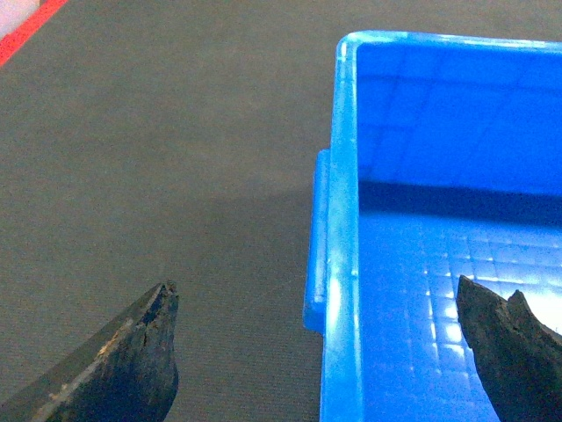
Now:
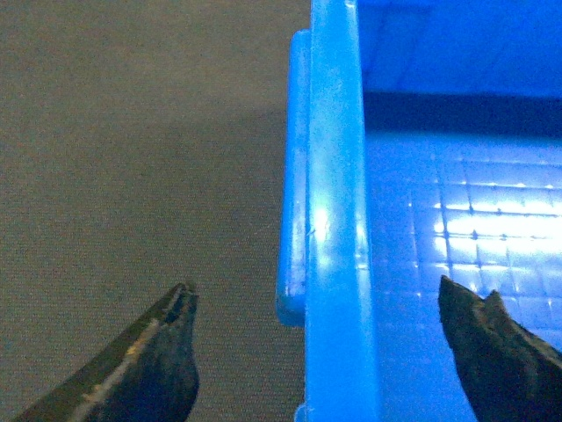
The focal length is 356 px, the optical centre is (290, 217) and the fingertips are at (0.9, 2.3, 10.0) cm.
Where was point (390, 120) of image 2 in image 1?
[390, 205]
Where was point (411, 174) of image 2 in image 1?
[404, 246]
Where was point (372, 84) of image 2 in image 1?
[375, 177]
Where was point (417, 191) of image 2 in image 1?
[410, 261]
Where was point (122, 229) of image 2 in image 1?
[174, 277]
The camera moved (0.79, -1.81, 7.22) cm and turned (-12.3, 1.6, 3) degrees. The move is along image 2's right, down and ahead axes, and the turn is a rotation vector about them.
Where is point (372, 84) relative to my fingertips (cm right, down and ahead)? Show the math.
Match in image 1: (375, 177)
Lens distortion: small
Without the rotation = (375, 177) rotated by (12.3, -1.6, -3) degrees = (364, 93)
Disparity in y = 93 - 84 = 9 px, too small to triangulate
Depth ≈ 29.5 cm
Right of the camera = (x - centre x) × depth / focal length = (372 - 290) × 29.5 / 356 = 6.8 cm
Down from the camera = (y - centre y) × depth / focal length = (84 - 217) × 29.5 / 356 = -11.0 cm
Offset = (right, down, depth) - fingertips = (6.8, -11.0, 29.5) - (0.9, 2.3, 10.0) = (5.9, -13.3, 19.5) cm
Would the fingertips close on that exact spot? no
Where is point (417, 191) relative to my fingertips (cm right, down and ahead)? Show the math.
Match in image 1: (410, 261)
Lens distortion: small
Without the rotation = (410, 261) rotated by (12.3, -1.6, -3) degrees = (399, 178)
Disparity in x = 399 - 417 = -18 px
Pixels from centre = 399 - 290 = 109 px
Depth = (focal length × move right - pixels from centre × move ahead) / disparity = (356 × 0.79 - 109 × 7.22) / (-18) = (281.24 - 786.98) / (-18) = -505.74 / (-18) = 28.1 cm
Right of the camera = (x - centre x) × depth / focal length = (417 - 290) × 28.1 / 356 = 10.0 cm
Down from the camera = (y - centre y) × depth / focal length = (191 - 217) × 28.1 / 356 = -2.1 cm
Offset = (right, down, depth) - fingertips = (10.0, -2.1, 28.1) - (0.9, 2.3, 10.0) = (9.1, -4.4, 18.1) cm
Would the fingertips close on that exact spot? no
